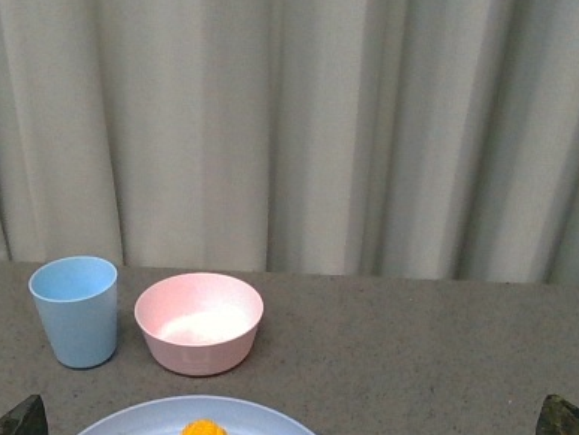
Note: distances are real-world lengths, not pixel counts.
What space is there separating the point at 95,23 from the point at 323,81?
23.6 centimetres

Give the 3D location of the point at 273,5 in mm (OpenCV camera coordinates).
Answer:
(-18, -208, 608)

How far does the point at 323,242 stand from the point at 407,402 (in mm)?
242

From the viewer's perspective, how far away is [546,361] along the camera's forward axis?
57.8 centimetres

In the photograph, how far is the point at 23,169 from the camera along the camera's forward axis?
666mm

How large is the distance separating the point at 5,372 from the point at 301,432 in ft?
0.95

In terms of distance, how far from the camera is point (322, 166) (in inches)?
26.23

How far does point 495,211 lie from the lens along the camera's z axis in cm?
71.3

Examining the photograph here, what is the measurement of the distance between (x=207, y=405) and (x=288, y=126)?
0.33 metres

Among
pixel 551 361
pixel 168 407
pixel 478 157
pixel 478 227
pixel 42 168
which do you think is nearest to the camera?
pixel 168 407

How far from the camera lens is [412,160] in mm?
688

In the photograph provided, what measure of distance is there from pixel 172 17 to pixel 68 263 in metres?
0.26

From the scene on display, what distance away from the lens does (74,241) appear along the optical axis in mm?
688

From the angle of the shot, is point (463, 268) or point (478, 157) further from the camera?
point (463, 268)

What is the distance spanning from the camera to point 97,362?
535mm

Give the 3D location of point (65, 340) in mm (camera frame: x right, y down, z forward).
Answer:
(-201, 110, 512)

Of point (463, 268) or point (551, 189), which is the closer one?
point (551, 189)

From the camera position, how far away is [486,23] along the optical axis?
1.977 feet

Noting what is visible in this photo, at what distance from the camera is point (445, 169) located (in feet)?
2.20

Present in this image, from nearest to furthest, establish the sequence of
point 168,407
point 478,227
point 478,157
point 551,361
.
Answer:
point 168,407 → point 551,361 → point 478,157 → point 478,227

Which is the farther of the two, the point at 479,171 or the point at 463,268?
the point at 463,268

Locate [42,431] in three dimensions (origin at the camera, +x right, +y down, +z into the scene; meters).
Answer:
(-0.041, 0.035, 0.092)

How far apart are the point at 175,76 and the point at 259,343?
0.918 feet
